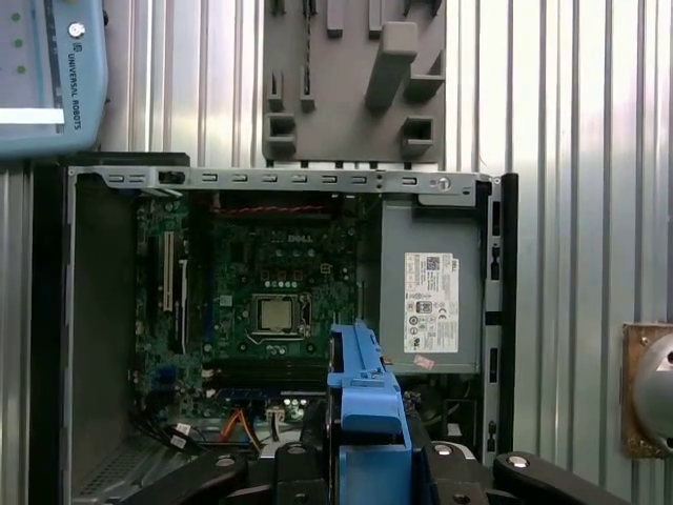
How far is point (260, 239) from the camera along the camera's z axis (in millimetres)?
461

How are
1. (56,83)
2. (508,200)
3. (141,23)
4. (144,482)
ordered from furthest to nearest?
(141,23) > (56,83) > (144,482) > (508,200)

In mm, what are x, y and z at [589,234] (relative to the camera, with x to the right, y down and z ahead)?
(298, -27, 487)

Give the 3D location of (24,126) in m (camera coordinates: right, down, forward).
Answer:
(-0.334, -0.140, 0.440)

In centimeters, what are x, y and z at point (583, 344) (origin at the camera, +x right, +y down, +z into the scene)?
(29.1, 10.3, 48.7)

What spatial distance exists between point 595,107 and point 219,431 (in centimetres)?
56.6

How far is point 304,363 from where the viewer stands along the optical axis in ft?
1.505

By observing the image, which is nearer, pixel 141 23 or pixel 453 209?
pixel 453 209

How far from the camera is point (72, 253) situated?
0.307 metres

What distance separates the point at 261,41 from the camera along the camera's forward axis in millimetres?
474

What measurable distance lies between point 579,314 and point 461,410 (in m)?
0.251

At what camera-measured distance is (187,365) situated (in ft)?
1.501

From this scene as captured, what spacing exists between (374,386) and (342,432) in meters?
0.021

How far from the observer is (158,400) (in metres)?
0.447

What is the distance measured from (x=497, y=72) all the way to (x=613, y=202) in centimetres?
20.6

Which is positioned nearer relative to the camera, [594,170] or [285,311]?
[285,311]

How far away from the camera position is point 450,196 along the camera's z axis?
313mm

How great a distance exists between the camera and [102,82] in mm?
434

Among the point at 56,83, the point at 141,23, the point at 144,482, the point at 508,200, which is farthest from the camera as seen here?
the point at 141,23

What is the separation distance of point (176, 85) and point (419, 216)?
332mm

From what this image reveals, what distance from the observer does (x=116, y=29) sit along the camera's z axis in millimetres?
470

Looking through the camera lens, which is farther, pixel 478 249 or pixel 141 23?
pixel 141 23

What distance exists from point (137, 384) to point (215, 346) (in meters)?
0.094
